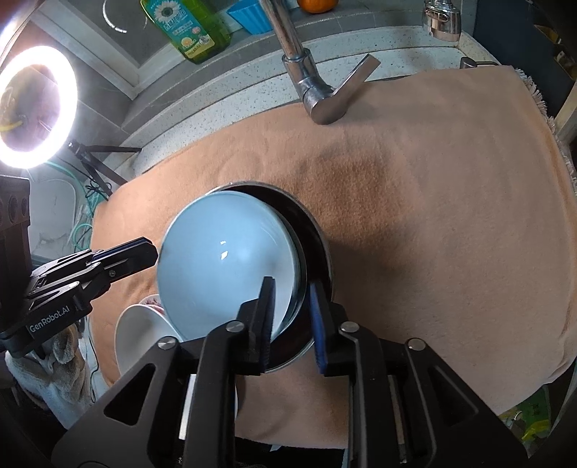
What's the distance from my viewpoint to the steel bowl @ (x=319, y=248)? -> 134 mm
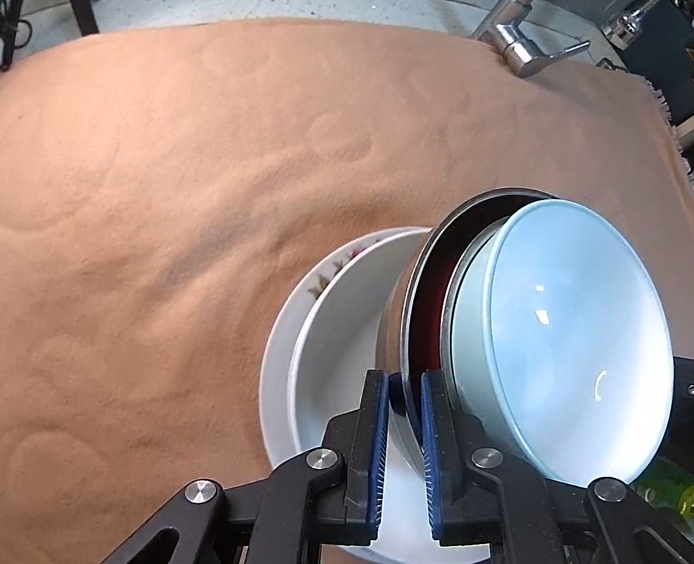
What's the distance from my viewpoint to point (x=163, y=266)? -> 206 mm
